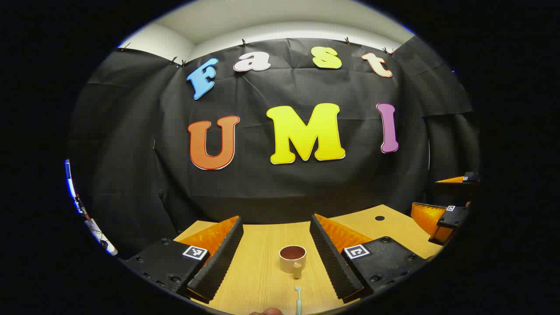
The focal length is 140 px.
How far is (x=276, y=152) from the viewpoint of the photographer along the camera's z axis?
2.009 feet

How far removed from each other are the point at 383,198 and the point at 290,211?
0.531 m

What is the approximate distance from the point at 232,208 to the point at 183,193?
29.9cm

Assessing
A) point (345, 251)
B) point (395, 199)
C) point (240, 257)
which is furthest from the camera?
point (395, 199)

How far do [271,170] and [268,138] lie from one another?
166 mm

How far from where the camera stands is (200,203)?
61.0 cm

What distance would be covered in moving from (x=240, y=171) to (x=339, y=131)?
0.504 metres

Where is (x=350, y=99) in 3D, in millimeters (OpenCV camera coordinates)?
(371, -354, 595)

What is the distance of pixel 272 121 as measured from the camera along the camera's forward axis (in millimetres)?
626

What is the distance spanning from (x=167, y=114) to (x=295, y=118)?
2.461 feet

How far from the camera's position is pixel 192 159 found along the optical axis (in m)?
0.617

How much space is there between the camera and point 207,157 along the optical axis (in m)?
0.621

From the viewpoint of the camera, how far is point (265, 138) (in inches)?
24.86

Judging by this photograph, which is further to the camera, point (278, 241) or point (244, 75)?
point (244, 75)

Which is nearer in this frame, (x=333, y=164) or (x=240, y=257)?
(x=240, y=257)

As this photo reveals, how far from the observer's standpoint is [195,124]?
2.055 ft

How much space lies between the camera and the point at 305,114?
0.616 m

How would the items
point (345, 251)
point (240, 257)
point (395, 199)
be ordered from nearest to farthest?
point (345, 251)
point (240, 257)
point (395, 199)

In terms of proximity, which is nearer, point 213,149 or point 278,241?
point 278,241

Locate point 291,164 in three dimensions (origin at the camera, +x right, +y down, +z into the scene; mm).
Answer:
(56, 23, 620)

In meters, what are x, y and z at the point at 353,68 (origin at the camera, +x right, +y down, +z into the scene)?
(0.451, -0.628, 0.578)

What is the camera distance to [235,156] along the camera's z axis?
24.54 inches

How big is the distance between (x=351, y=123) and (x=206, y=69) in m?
0.949
